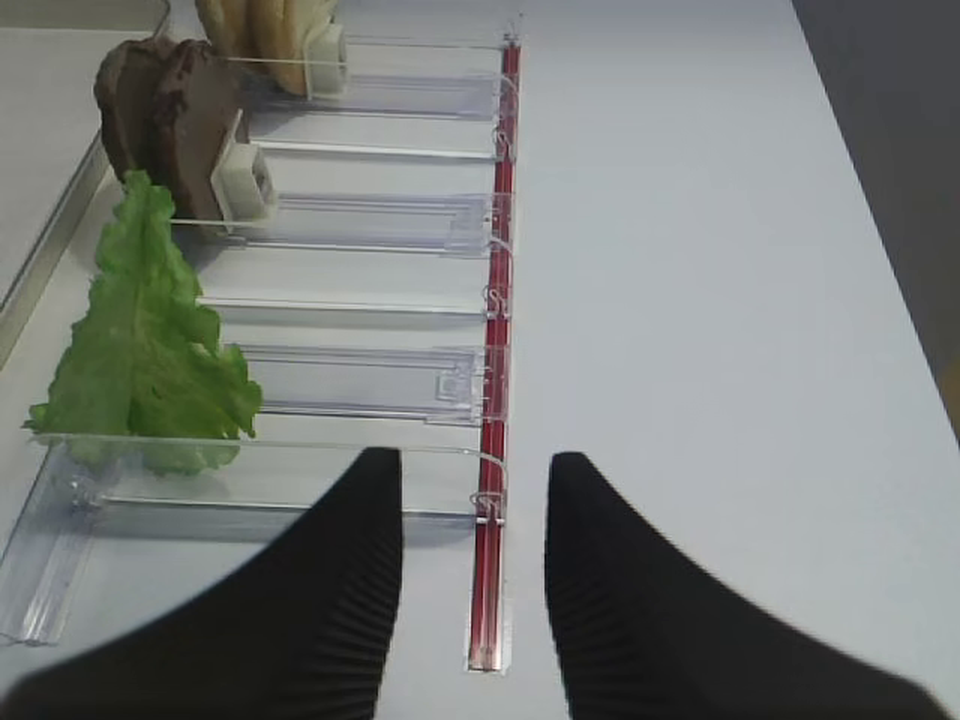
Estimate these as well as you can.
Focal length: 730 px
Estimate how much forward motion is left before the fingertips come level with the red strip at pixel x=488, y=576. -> Around 124 mm forward.
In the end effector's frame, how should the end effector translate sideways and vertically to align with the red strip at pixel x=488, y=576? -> The gripper should go 3 mm right and 122 mm down.
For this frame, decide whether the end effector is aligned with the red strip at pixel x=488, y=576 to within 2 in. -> No
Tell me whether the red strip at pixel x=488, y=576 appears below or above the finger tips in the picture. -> In the picture, the red strip at pixel x=488, y=576 is below the finger tips.
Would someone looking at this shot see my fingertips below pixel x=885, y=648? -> No.
